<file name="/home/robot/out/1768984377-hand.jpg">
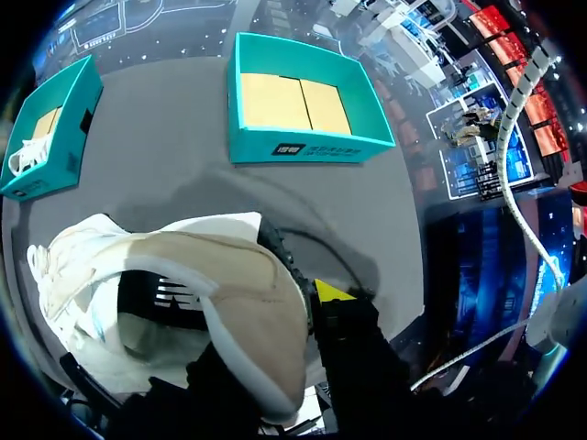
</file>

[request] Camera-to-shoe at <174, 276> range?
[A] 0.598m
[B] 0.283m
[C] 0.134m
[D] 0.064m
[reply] D
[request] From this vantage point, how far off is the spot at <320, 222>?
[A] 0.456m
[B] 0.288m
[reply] A
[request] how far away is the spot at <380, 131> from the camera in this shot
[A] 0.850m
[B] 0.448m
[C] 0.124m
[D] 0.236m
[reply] B
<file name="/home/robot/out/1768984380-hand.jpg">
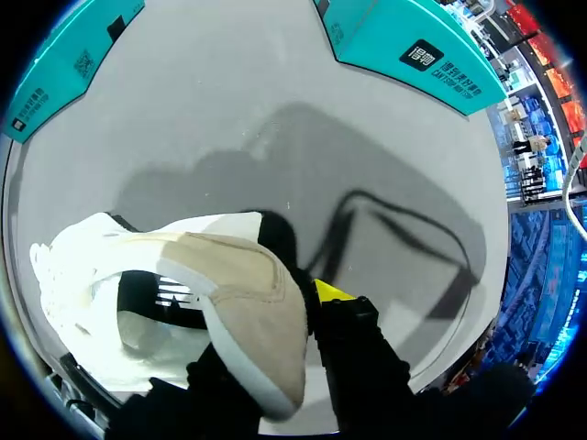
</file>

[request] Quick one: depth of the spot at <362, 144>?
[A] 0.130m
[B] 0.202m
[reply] B
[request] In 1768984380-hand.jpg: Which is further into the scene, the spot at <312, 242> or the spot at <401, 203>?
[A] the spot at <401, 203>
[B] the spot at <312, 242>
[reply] A
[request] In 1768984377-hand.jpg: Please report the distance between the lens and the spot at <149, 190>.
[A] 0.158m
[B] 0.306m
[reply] B
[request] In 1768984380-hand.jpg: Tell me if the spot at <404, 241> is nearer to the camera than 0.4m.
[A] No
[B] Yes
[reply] B
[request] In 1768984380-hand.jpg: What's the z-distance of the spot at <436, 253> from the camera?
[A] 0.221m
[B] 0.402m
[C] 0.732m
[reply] A
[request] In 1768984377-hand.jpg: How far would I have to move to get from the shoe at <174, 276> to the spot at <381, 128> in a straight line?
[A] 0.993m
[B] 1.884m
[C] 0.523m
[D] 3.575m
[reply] C
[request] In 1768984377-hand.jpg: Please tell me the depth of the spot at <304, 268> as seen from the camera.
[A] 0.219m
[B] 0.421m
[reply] B
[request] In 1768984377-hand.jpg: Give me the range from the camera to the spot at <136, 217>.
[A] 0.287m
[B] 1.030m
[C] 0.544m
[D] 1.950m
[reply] A
